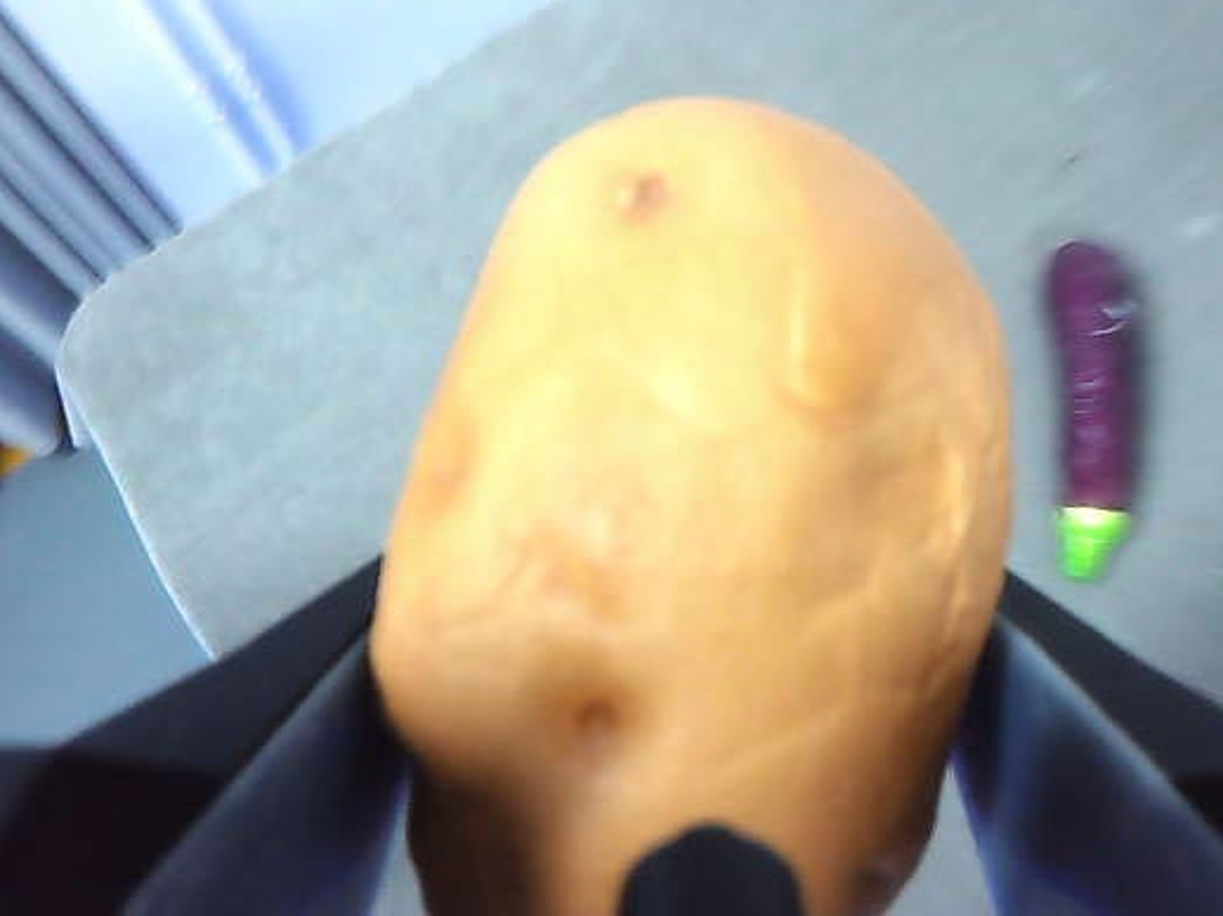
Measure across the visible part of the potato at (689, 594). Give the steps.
Physical size: about 6.3 cm
Opposite edges: (643, 856), (774, 112)
Size in pixels = sqrt((774 - 643)^2 + (856 - 112)^2) = 755 px
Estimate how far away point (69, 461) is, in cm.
147.7
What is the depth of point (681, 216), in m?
0.089
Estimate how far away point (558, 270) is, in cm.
8.9
